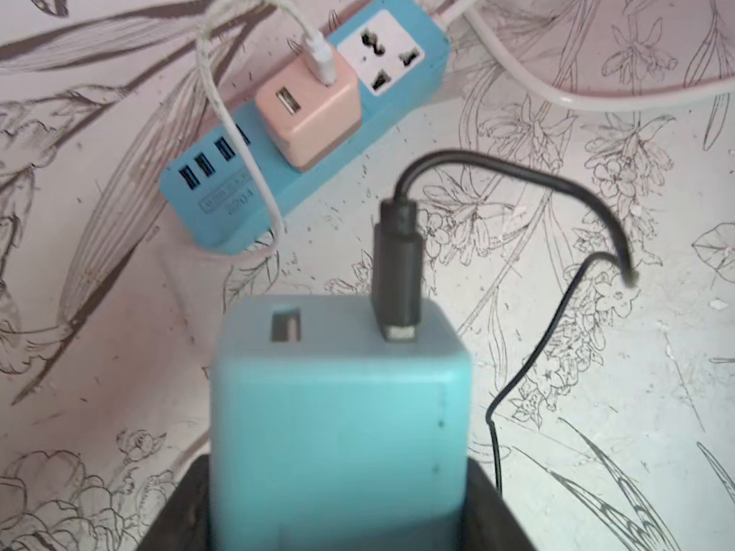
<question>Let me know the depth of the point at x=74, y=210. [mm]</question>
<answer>The point at x=74, y=210 appears at a camera distance of 266 millimetres.</answer>
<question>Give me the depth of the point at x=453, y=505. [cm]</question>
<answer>The estimated depth of the point at x=453, y=505 from the camera is 8.2 centimetres.</answer>
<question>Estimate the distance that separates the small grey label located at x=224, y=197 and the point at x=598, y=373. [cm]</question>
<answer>The straight-line distance between the small grey label located at x=224, y=197 and the point at x=598, y=373 is 20.0 centimetres.</answer>
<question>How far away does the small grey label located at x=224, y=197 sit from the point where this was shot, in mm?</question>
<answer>From the viewpoint of this photo, the small grey label located at x=224, y=197 is 235 millimetres away.</answer>
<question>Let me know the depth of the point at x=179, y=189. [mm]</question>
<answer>Looking through the camera, the point at x=179, y=189 is about 236 millimetres away.</answer>
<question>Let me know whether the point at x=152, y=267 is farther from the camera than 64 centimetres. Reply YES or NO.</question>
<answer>NO</answer>
